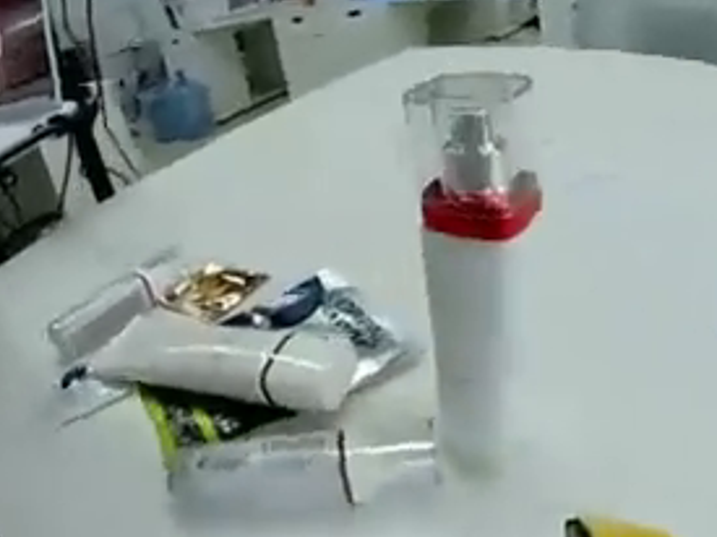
> If every pixel's x is replaced by image width minus x, does the tall bottle at <481, 191> then sit to the right or left of the white tube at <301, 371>?
left
> If a torch held at the camera lights two identical objects, which ends up lit more weakly, the white tube or the tall bottle at <481, 191>?
the white tube
> Scrolling through this picture from its lower end, which of the monitor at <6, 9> or the tall bottle at <481, 191> do you come across first?
the tall bottle
> Moving leftward in the image from the white tube, is the gripper heading toward or away from the monitor?
toward
> Does nudging the tall bottle at <481, 191> on its right side, as the camera sees it, move it farther or closer, relative to the monitor?
closer
> Would the tall bottle at <481, 191> take up more of the picture if it were relocated to the white tube's position?
no
